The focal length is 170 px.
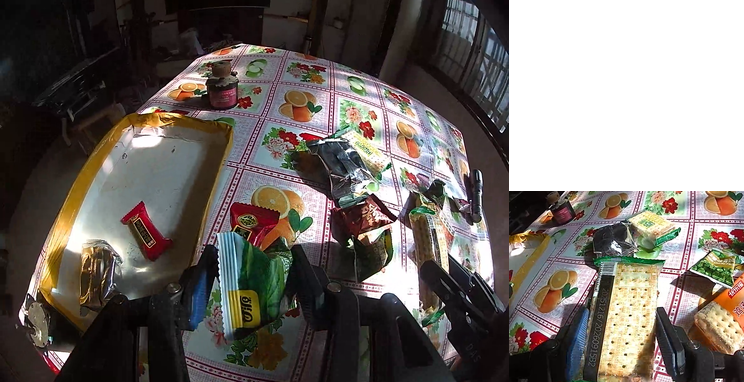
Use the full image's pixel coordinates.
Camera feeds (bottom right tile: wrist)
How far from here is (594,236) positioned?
284 millimetres

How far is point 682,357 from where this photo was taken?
0.077 m

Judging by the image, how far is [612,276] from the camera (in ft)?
0.434

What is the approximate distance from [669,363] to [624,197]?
39.9 centimetres

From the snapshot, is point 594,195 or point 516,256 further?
point 594,195

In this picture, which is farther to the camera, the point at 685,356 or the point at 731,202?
the point at 731,202

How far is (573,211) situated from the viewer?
1.404ft

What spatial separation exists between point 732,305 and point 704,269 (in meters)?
0.054

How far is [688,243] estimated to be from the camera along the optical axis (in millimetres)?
249

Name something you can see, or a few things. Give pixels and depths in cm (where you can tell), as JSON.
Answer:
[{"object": "tray", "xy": [530, 242], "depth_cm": 37.9}, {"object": "green pea packet", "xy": [716, 265], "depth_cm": 18.2}, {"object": "long clear cracker packet", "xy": [628, 313]}]

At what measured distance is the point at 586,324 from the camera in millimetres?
112

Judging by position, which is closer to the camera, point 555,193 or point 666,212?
point 666,212

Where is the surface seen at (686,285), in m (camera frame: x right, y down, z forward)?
(0.074, 0.000, 0.206)

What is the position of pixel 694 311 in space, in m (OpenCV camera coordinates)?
(0.076, 0.030, 0.183)

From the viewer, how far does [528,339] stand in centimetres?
22.0

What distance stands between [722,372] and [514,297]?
12.45 inches

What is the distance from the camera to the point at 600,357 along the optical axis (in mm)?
100

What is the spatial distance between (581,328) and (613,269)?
5.5 centimetres
